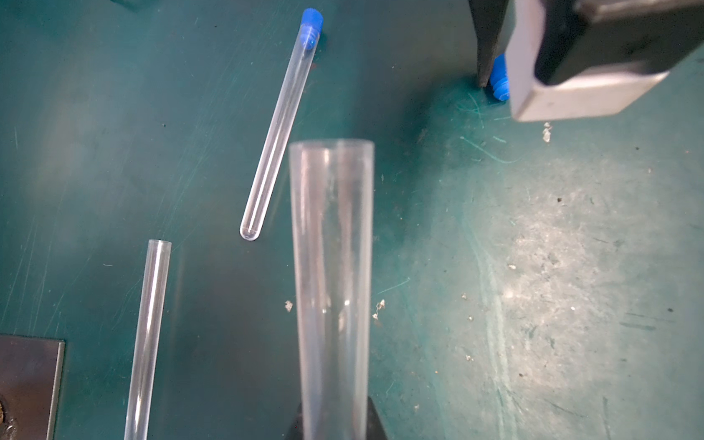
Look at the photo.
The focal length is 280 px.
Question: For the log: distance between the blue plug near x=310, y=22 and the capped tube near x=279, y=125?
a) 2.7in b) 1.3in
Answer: a)

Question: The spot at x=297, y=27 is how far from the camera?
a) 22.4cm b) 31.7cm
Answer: a)

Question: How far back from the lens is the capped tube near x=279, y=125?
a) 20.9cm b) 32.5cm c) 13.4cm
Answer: a)

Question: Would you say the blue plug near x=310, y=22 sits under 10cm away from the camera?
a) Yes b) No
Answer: b)

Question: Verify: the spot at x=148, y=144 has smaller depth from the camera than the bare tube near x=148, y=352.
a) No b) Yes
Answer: a)

